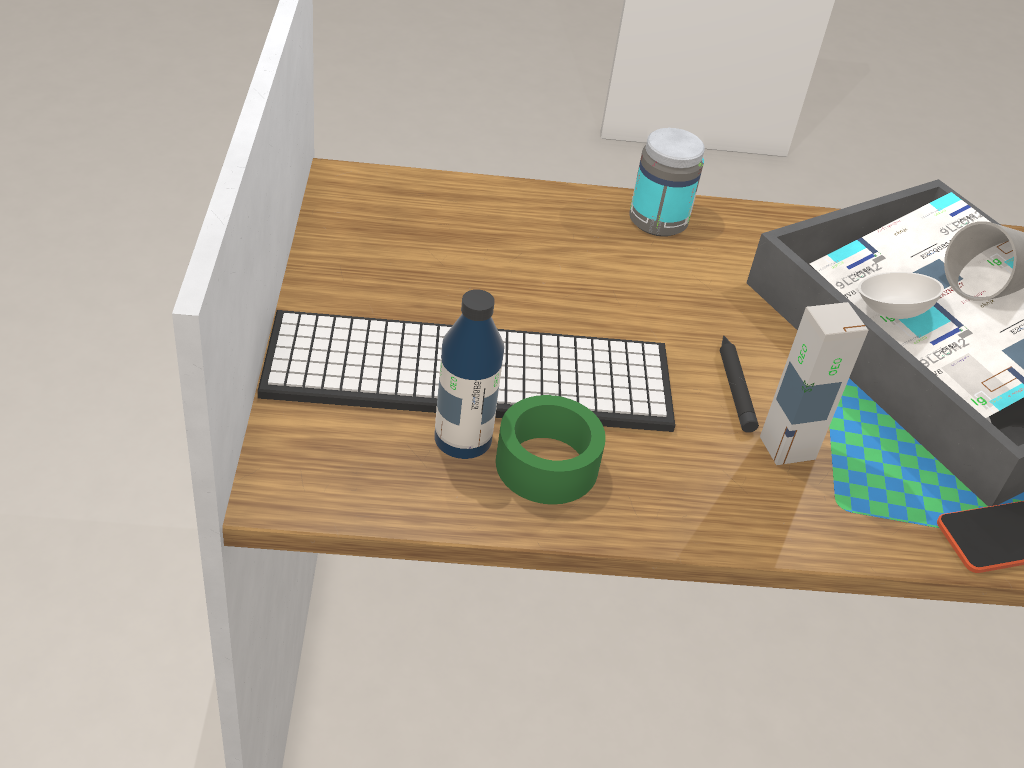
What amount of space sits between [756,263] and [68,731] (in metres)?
1.26

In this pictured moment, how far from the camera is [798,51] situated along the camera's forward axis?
3059 millimetres

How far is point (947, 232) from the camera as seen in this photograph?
143.5cm

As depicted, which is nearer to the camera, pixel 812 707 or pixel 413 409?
pixel 413 409

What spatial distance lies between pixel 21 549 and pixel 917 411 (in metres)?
1.53

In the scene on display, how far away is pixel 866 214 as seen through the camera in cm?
147.8

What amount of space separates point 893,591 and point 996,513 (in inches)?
5.87

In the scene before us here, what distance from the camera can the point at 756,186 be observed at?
3157 millimetres

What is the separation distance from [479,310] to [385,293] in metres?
0.31

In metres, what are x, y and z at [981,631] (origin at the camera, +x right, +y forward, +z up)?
(0.851, 2.162, -0.449)

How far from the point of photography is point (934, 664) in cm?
209.8

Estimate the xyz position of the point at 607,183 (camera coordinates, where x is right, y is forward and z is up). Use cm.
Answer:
(24.8, 309.3, 52.0)

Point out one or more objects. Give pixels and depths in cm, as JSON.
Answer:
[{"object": "jar", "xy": [667, 181], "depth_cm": 144.9}, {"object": "marker", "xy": [738, 386], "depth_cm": 129.5}]

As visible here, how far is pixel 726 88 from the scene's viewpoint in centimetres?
313.4

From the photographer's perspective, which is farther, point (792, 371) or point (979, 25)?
point (979, 25)

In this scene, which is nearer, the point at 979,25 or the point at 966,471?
the point at 966,471

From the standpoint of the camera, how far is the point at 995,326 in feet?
4.36

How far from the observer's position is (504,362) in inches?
50.55
